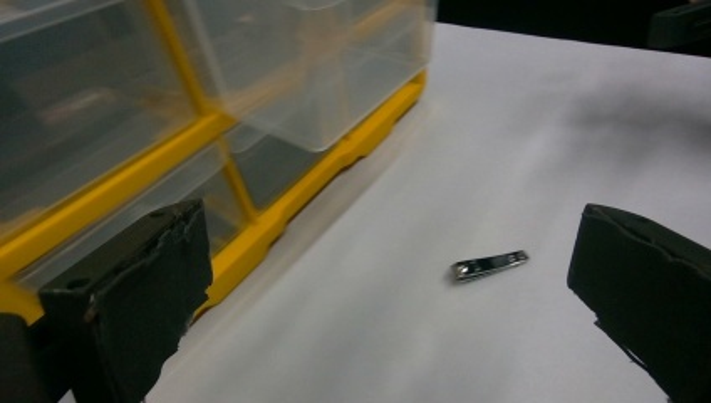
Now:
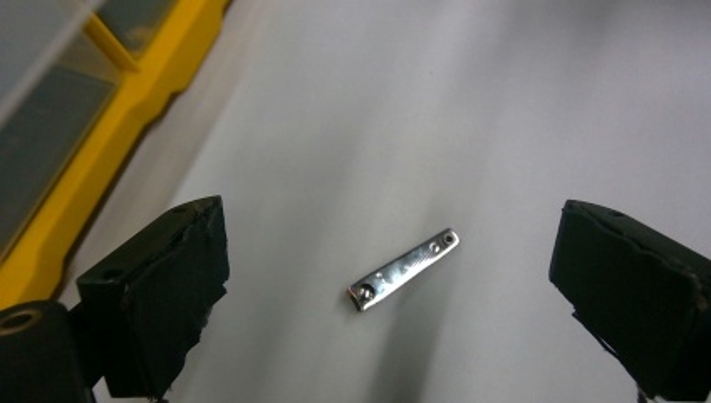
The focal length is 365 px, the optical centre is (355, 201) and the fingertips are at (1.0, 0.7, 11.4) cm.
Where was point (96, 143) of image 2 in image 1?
[319, 168]
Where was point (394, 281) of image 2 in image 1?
[483, 268]
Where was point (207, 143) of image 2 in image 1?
[373, 185]
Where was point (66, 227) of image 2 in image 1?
[293, 206]
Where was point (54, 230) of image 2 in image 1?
[289, 204]
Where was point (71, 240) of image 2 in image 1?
[291, 215]
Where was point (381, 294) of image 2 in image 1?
[474, 272]
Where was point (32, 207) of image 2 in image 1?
[283, 190]
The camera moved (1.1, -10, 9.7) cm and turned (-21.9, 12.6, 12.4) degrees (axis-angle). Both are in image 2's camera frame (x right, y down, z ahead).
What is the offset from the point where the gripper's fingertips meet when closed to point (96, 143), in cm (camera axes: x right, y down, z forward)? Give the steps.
Match in image 1: (319, 168)
Lens distortion: small
Corrected for the turn = (319, 168) rotated by (21.9, -12.6, -12.4) degrees = (201, 29)
Shift in y = 29 - 143 = -114 px
Pixels from centre = 29 - 201 = -172 px
Depth = (focal length · move down - pixels from centre · move ahead) / shift = (365 · (-10) - (-172) · 9.7) / (-114) = (-3650 - (-1668.4)) / (-114) = -1981.6 / (-114) = 17.4 cm
Right of the camera ≈ -12.5 cm
Down from the camera ≈ -2.8 cm
From the fingertips = (right, down, depth) - fingertips = (-12.5, -2.8, 17.4) - (1.0, 0.7, 11.4) = (-13.5, -3.5, 6.0) cm
Is that point where the fingertips would close? no
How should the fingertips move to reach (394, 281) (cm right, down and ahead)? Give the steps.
Match in image 1: (483, 268)
Lens distortion: small
Corrected for the turn = (483, 268) rotated by (21.9, -12.6, -12.4) degrees = (395, 108)
Shift in y = 108 - 281 = -173 px
Pixels from centre = 108 - 201 = -93 px
Depth = (focal length · move down - pixels from centre · move ahead) / shift = (365 · (-10) - (-93) · 9.7) / (-173) = (-3650 - (-902.1)) / (-173) = -2747.9 / (-173) = 15.9 cm
Right of the camera = (x - centre x) · depth / focal length = (394 - 355) · 15.9 / 365 = 1.7 cm
Down from the camera = (y - centre y) · depth / focal length = (281 - 201) · 15.9 / 365 = 3.5 cm
From the fingertips = (right, down, depth) - fingertips = (1.7, 3.5, 15.9) - (1.0, 0.7, 11.4) = (0.7, 2.8, 4.5) cm
Is that point where the fingertips would close? no
